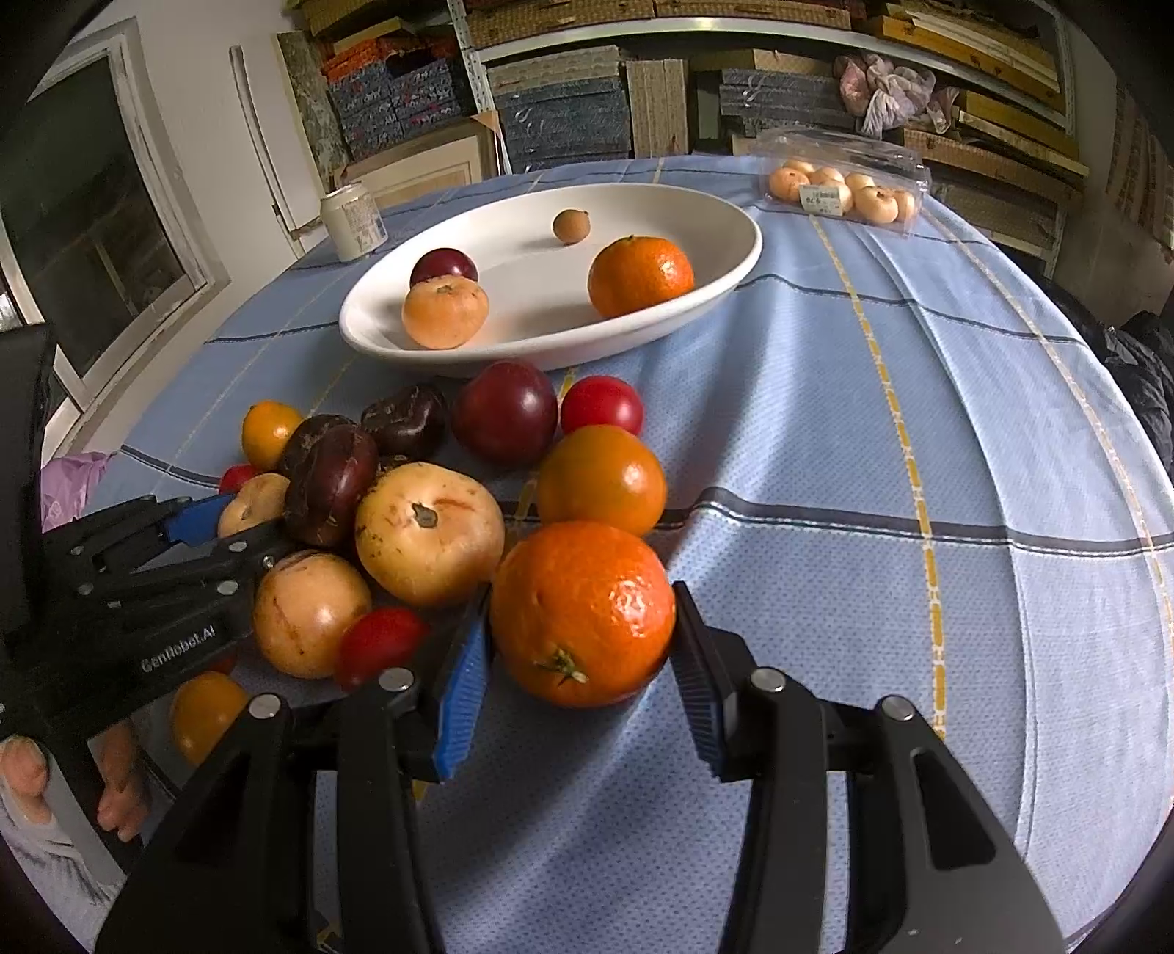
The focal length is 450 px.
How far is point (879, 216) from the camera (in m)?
0.29
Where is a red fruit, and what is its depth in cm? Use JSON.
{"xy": [601, 398], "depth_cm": 15.7}
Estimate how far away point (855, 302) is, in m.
0.22
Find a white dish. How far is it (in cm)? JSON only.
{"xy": [544, 319], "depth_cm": 23.6}
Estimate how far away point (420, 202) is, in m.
0.57
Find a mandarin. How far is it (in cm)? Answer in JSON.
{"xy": [580, 604], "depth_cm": 9.4}
